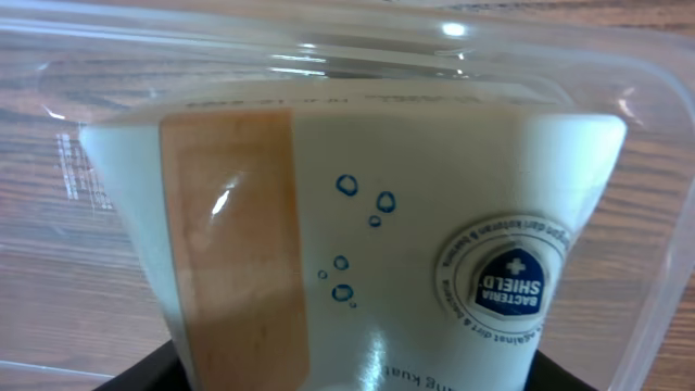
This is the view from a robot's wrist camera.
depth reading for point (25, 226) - 19 centimeters
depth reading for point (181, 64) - 16 centimeters
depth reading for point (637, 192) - 16 centimeters
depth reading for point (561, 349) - 19 centimeters
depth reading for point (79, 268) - 20 centimeters
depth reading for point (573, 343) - 19 centimeters
